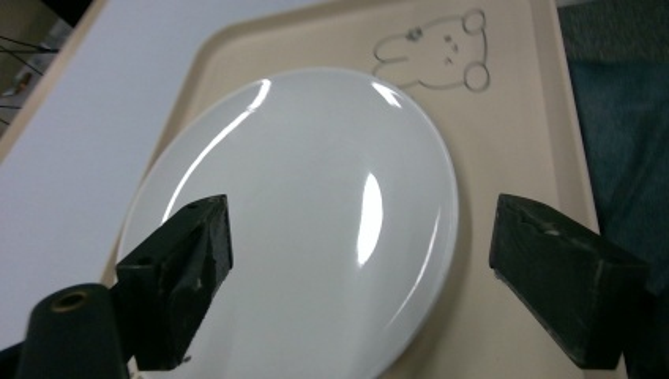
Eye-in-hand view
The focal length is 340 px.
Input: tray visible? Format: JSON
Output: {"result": true}
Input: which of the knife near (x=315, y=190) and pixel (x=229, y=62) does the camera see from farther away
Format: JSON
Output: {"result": null}
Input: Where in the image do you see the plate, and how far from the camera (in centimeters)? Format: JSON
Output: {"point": [316, 182], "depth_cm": 20.7}
